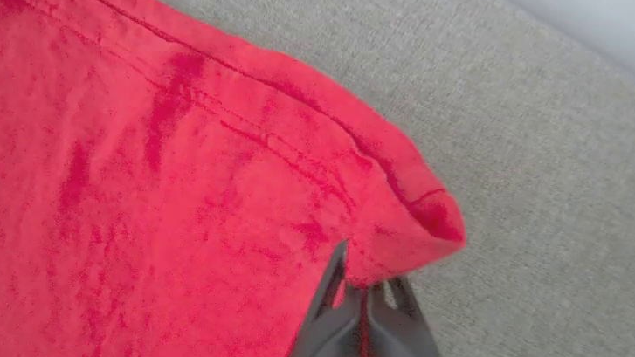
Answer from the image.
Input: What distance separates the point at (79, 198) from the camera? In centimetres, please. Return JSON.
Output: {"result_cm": 19.4}
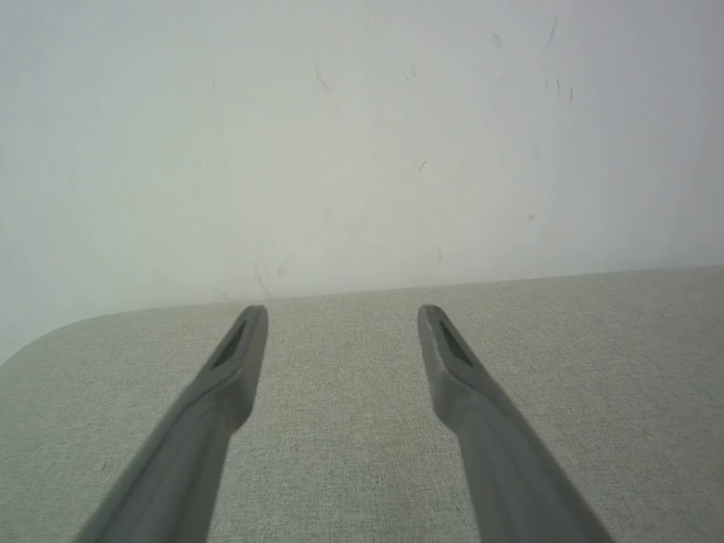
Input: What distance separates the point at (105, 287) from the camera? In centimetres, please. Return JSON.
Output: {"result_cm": 49.6}
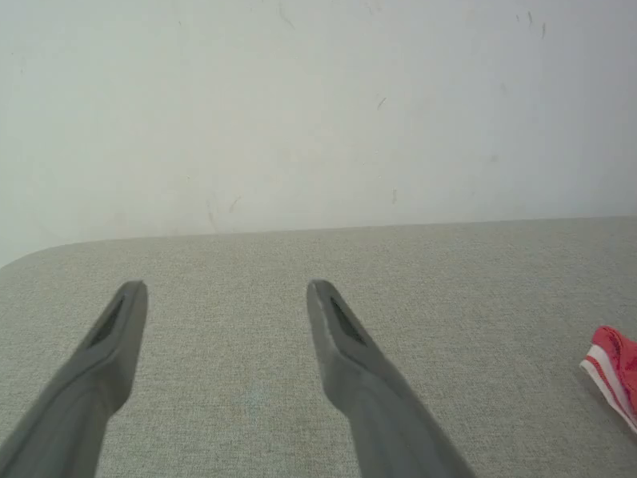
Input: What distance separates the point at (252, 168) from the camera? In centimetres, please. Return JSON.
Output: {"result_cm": 52.4}
